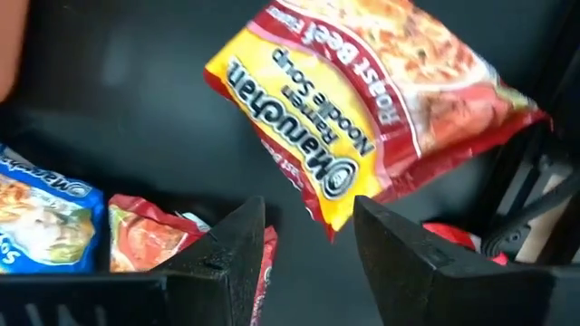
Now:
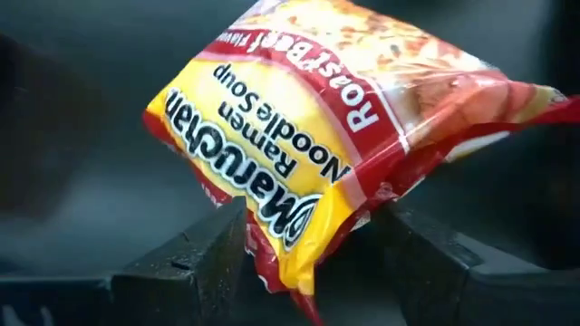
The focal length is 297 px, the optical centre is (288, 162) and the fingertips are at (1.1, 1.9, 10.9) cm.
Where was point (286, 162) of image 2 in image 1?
[330, 135]
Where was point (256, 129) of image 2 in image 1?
[313, 110]
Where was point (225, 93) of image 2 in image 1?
[285, 78]
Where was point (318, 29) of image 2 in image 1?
[363, 29]
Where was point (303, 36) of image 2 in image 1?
[350, 36]
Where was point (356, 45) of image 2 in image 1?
[392, 52]
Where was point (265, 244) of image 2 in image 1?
[309, 187]
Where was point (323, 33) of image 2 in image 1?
[367, 36]
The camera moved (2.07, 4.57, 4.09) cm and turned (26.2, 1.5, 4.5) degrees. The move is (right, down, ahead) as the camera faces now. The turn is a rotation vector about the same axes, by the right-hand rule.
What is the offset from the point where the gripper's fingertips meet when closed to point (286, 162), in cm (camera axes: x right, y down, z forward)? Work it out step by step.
Same point in image 1: (330, 135)
Lens distortion: small
With the camera's turn undone = (330, 135) rotated by (-26.2, -1.5, -4.5) degrees = (328, 272)
Parallax in y = 272 - 162 = 110 px
Pixels from centre = 272 - 162 = 110 px
Depth = (focal length · move down - pixels from centre · move ahead) / parallax = (297 · 4.57 - 110 · 4.09) / 110 = (1357.29 - 449.9) / 110 = 907.39 / 110 = 8.2 cm
Right of the camera = (x - centre x) · depth / focal length = (286 - 288) · 8.2 / 297 = -0.1 cm
Down from the camera = (y - centre y) · depth / focal length = (162 - 162) · 8.2 / 297 = 0.0 cm
From the fingertips = (right, down, depth) - fingertips = (-0.1, 0.0, 8.2) - (1.1, 1.9, 10.9) = (-1.2, -1.9, -2.7) cm
Would the fingertips close on that exact spot? no
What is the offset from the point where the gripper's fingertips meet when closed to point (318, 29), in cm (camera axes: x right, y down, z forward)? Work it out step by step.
Same point in image 1: (363, 29)
Lens distortion: small
With the camera's turn undone = (363, 29) rotated by (-26.2, -1.5, -4.5) degrees = (344, 168)
Parallax in y = 168 - 29 = 139 px
Pixels from centre = 168 - 162 = 6 px
Depth = (focal length · move down - pixels from centre · move ahead) / parallax = (297 · 4.57 - 6 · 4.09) / 139 = (1357.29 - 24.54) / 139 = 1332.75 / 139 = 9.6 cm
Right of the camera = (x - centre x) · depth / focal length = (318 - 288) · 9.6 / 297 = 1.0 cm
Down from the camera = (y - centre y) · depth / focal length = (29 - 162) · 9.6 / 297 = -4.3 cm
From the fingertips = (right, down, depth) - fingertips = (1.0, -4.3, 9.6) - (1.1, 1.9, 10.9) = (-0.1, -6.2, -1.3) cm
Would the fingertips close on that exact spot? no
